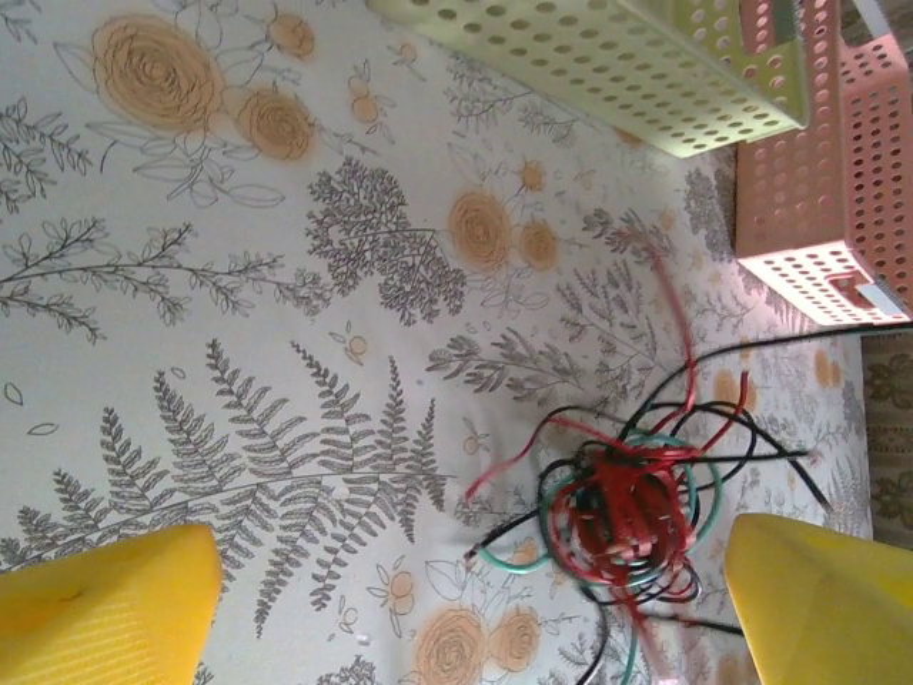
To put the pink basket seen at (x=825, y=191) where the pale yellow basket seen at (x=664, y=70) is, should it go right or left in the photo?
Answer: left
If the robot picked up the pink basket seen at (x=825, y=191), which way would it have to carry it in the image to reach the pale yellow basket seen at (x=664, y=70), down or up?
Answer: up
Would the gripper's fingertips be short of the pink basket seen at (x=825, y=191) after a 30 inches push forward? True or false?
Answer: false
